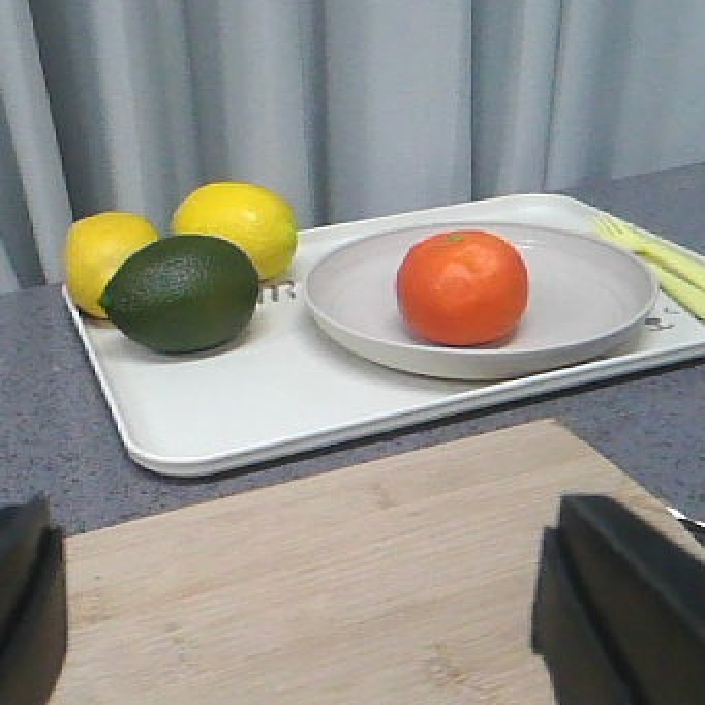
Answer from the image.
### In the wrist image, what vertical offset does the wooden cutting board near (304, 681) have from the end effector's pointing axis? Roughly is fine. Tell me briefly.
Approximately 6 in down.

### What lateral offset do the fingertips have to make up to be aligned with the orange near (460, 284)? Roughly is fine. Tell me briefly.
From here, 3 in right.

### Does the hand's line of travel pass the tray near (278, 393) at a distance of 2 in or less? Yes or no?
No

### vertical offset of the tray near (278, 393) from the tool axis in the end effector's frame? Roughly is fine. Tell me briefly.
Move 6 in down.

